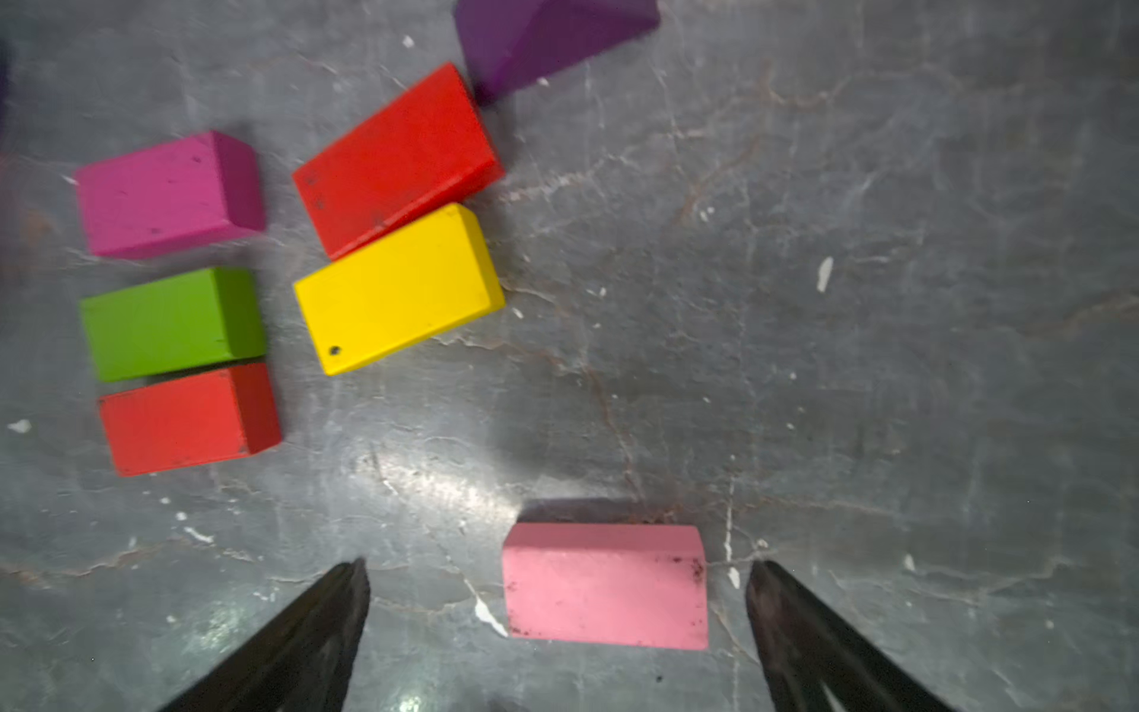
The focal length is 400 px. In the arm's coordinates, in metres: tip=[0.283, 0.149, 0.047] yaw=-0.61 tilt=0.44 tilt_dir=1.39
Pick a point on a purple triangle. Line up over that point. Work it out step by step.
Purple triangle: at (556, 37)
Going straight down, the gripper lands at: (579, 519)
Gap right in the picture ~ -0.006 m
Gap up in the picture ~ 0.129 m
Picture right, in the arm's axes = (cos(yaw), sin(yaw)) = (cos(-0.61), sin(-0.61)) = (0.820, -0.573)
Picture up, in the arm's axes = (-sin(yaw), cos(yaw)) = (0.573, 0.820)
Move = gap right * picture right + gap up * picture up = -0.006 * (0.820, -0.573) + 0.129 * (0.573, 0.820) = (0.069, 0.109) m
Goal = tip + move = (0.283, 0.149) + (0.069, 0.109) = (0.352, 0.258) m
Distance to move = sqrt(0.069**2 + 0.109**2) = 0.129 m
Lined up before the move (within 0.02 m)? 0.129 >= 0.02, so no
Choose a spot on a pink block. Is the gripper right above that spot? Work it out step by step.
Pink block: at (603, 585)
Going straight down, the gripper lands at: (579, 519)
Gap right in the picture ~ 0.009 m
Gap up in the picture ~ -0.015 m
Picture right, in the arm's axes = (cos(yaw), sin(yaw)) = (cos(-0.61), sin(-0.61)) = (0.820, -0.573)
Picture up, in the arm's axes = (-sin(yaw), cos(yaw)) = (0.573, 0.820)
Move = gap right * picture right + gap up * picture up = 0.009 * (0.820, -0.573) + (-0.015) * (0.573, 0.820) = (-0.001, -0.017) m
Goal = tip + move = (0.283, 0.149) + (-0.001, -0.017) = (0.282, 0.132) m
Distance to move = sqrt((-0.001)**2 + (-0.017)**2) = 0.017 m
Lined up (within 0.02 m)? 0.017 < 0.02, so yes
